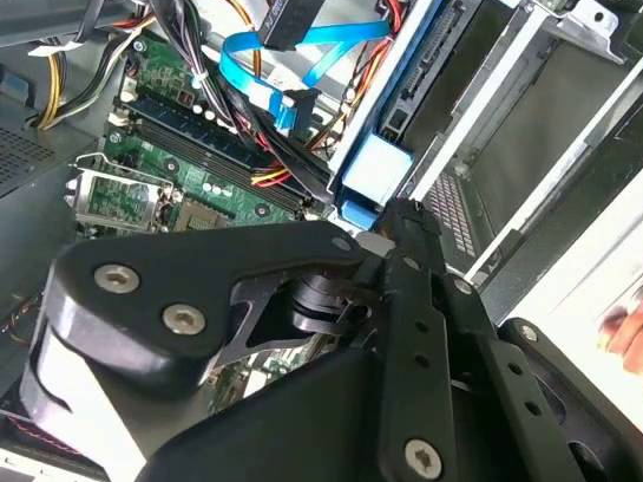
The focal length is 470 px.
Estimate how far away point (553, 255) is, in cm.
20.2
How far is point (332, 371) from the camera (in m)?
0.079
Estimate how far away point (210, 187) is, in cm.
35.7
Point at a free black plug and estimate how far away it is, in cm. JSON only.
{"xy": [290, 15], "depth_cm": 15.4}
